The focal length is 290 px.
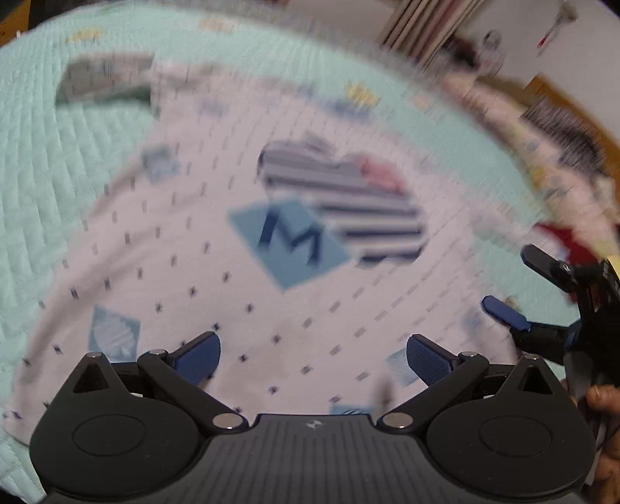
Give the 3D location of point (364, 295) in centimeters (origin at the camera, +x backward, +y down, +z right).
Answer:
(-20.2, 1.9, 3.6)

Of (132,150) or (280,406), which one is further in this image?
(132,150)

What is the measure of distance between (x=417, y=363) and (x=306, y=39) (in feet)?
2.858

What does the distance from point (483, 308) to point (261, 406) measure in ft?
0.758

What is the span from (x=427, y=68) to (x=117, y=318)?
2.566 metres

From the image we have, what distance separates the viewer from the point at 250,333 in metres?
0.157

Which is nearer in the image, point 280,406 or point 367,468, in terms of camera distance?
point 367,468

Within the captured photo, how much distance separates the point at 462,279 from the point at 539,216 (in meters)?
0.566

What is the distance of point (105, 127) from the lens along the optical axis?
19.1 centimetres

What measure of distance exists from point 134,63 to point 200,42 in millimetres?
219

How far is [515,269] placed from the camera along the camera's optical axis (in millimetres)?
340

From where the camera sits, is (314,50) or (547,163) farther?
(547,163)

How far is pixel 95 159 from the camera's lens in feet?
0.561

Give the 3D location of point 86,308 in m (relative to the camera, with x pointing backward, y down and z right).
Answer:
(-0.120, 0.022, -0.123)

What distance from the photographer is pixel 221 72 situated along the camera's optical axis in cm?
29.9

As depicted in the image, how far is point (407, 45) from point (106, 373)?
8.516 feet

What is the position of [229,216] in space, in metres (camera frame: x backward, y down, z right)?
(-0.193, -0.036, -0.058)

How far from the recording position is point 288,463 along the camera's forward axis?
0.153ft

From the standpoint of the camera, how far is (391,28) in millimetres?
1644

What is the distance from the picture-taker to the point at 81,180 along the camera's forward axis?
15.7 centimetres

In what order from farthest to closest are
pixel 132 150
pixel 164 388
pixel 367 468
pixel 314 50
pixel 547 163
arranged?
pixel 547 163, pixel 314 50, pixel 132 150, pixel 164 388, pixel 367 468

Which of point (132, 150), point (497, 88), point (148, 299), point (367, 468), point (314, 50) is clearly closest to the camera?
point (367, 468)

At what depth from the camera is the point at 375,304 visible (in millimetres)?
202
